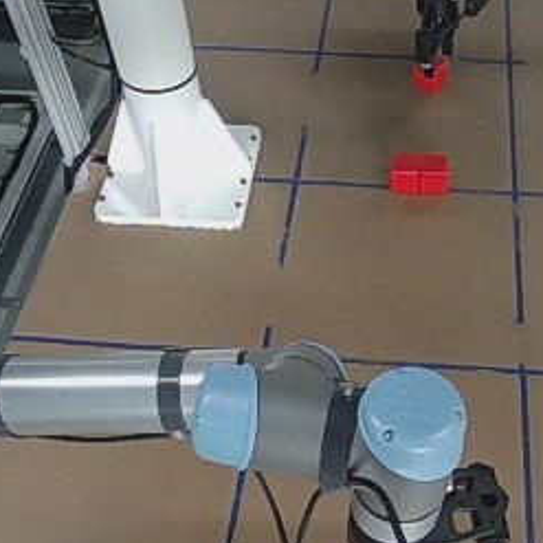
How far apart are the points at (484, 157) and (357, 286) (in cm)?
39.7
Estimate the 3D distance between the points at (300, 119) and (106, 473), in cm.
81.3
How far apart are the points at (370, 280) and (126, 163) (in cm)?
51.0
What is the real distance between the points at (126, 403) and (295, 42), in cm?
126.7
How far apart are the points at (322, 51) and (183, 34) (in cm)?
54.4
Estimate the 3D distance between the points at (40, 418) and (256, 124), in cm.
99.6
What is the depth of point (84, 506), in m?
1.108
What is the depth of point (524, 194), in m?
1.467
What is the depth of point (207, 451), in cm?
58.8
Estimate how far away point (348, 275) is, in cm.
135.0
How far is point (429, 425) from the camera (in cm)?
54.8
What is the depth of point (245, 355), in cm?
71.6
